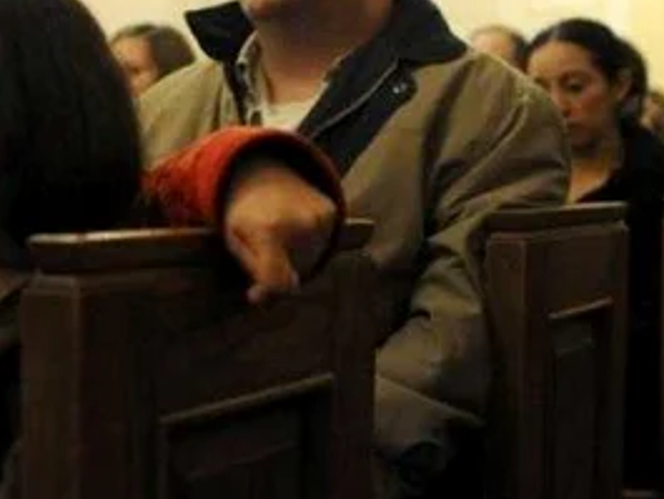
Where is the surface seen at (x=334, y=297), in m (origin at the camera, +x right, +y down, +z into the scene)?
(0.00, 0.04, 1.51)

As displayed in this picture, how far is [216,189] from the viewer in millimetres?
1339

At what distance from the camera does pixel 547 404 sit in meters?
2.24

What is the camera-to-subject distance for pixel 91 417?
1165 mm

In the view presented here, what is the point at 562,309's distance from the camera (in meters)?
2.29

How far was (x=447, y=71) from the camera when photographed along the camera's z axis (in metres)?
2.43

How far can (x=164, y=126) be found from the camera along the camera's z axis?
2680 millimetres

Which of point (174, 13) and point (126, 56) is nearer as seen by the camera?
point (126, 56)

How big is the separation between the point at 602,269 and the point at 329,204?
43.4 inches

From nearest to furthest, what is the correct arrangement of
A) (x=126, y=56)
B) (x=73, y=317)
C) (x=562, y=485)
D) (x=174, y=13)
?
1. (x=73, y=317)
2. (x=562, y=485)
3. (x=126, y=56)
4. (x=174, y=13)

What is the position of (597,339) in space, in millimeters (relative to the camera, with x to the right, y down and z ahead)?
(335, 115, 2498)

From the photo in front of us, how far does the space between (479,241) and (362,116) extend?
0.82 ft

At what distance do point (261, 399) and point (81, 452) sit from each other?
246 millimetres

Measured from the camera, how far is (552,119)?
97.0 inches

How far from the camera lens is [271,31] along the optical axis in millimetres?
2610

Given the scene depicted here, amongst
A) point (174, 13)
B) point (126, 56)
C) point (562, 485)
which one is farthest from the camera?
point (174, 13)

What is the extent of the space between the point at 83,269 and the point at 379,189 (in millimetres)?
1191

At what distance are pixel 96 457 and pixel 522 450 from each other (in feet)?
3.45

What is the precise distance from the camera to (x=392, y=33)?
2.50 m

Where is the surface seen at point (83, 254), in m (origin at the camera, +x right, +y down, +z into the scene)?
(-0.15, 0.00, 1.15)

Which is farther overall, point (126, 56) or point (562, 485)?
point (126, 56)

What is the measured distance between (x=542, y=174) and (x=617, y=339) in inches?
10.8
